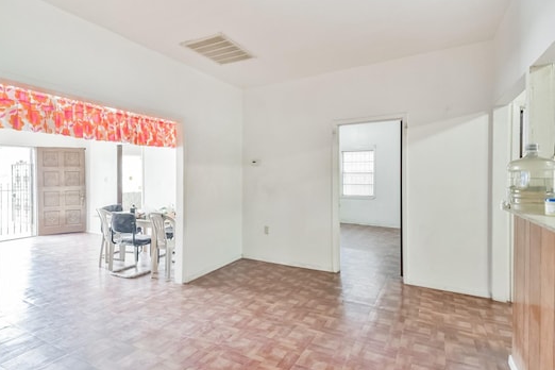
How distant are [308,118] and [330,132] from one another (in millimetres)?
384

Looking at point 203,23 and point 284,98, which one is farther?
point 284,98

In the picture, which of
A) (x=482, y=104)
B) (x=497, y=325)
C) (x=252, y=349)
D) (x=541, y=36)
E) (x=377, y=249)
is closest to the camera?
(x=541, y=36)

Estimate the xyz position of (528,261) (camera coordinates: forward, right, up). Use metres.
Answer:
(1.87, 1.49, -0.45)

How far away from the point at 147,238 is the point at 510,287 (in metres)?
4.48

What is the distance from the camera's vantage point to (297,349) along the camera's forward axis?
2355 millimetres

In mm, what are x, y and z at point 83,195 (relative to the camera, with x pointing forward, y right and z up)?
(6941, -4610, -234)

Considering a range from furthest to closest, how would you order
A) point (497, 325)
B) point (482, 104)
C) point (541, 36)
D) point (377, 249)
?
1. point (377, 249)
2. point (482, 104)
3. point (497, 325)
4. point (541, 36)

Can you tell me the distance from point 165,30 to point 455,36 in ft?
9.48

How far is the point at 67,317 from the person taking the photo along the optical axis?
9.23 ft

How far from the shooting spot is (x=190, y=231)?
12.6 ft

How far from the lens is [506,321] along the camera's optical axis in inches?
112

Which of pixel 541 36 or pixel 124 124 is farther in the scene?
pixel 124 124

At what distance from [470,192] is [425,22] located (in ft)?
6.12

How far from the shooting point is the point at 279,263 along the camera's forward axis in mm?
4560

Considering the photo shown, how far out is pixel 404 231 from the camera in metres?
3.76

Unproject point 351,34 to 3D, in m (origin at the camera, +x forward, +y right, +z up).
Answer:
(2.93, 0.72, 1.48)

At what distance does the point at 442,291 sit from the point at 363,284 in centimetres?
86

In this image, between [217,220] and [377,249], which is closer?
[217,220]

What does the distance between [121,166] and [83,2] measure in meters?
4.94

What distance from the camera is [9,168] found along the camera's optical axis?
6483 millimetres

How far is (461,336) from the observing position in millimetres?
2584

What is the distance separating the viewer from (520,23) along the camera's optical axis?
7.33ft
